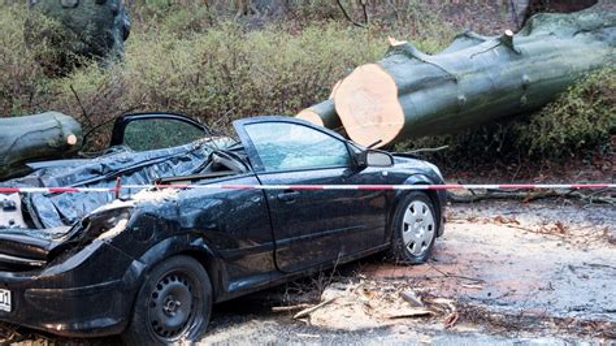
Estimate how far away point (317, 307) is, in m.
5.36
